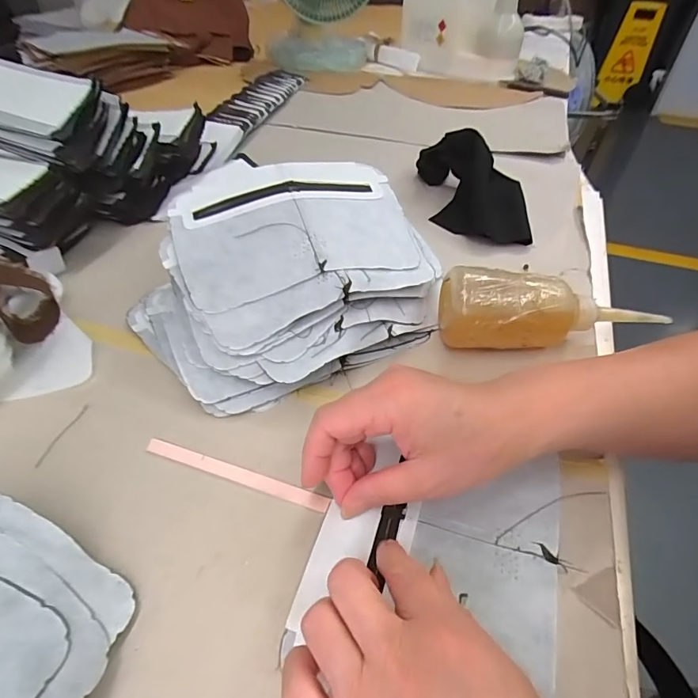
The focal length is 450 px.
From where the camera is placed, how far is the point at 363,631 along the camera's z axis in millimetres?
186

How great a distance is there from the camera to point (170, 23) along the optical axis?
3.801 feet

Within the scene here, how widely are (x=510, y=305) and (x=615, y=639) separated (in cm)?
21.3

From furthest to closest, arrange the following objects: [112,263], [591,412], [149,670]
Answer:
1. [112,263]
2. [591,412]
3. [149,670]

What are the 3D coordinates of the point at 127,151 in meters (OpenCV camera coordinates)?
(-0.230, -0.204, 0.464)

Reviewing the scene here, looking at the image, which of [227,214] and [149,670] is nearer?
[149,670]

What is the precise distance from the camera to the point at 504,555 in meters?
0.26

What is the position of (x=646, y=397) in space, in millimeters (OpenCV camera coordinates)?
(170, 28, 256)

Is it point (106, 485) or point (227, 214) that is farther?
point (227, 214)

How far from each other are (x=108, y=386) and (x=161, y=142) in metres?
0.33

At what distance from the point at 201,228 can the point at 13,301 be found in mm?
174

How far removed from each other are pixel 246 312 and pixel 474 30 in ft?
2.98

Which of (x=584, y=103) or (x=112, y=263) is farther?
(x=584, y=103)

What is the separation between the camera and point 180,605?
0.24 m

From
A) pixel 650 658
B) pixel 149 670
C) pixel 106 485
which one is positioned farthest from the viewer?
pixel 650 658

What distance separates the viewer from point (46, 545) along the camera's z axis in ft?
0.78

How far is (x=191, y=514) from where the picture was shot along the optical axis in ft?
0.91

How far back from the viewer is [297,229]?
356 mm

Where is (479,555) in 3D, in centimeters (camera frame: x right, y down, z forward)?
(7.5, 11.9, 25.7)

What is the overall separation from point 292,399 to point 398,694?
7.98 inches

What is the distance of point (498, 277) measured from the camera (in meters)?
0.35

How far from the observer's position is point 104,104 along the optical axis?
0.44 metres

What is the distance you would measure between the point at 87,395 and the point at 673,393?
394 millimetres
